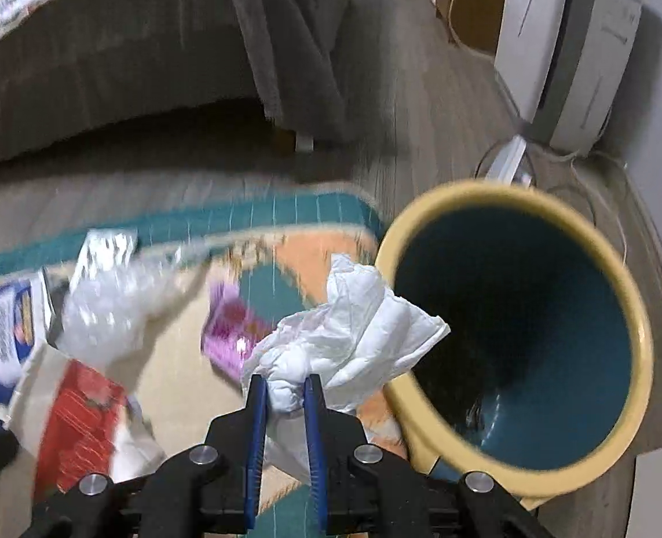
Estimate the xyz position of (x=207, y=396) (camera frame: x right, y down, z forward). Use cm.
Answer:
(-8.6, 8.9, 22.8)

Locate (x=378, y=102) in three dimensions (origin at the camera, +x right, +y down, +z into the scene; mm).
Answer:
(134, -438, 860)

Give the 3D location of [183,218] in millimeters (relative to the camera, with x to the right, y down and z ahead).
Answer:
(-133, -49, 305)

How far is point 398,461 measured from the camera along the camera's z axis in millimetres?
74

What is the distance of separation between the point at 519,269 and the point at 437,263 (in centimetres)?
9.8

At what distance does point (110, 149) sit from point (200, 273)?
0.771 metres

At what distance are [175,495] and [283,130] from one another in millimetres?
715

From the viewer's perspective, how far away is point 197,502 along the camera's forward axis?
0.058 metres

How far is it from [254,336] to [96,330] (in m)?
0.118

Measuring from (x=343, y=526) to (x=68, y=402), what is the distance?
118 mm

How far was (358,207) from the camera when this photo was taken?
0.324 m

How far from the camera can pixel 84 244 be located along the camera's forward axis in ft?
0.961

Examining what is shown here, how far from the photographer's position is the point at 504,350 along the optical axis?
0.424 meters

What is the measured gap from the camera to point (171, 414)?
220 mm

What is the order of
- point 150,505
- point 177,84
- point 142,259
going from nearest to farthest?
point 150,505
point 142,259
point 177,84

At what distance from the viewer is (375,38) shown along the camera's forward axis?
45.52 inches

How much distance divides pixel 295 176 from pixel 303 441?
624 mm

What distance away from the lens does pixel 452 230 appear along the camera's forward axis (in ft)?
1.011

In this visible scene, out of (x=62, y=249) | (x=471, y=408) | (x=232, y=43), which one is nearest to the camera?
(x=62, y=249)

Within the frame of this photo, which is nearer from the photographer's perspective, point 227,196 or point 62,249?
point 62,249

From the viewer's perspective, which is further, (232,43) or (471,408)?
(232,43)

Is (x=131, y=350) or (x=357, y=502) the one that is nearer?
(x=357, y=502)

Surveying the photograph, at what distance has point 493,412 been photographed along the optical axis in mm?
422
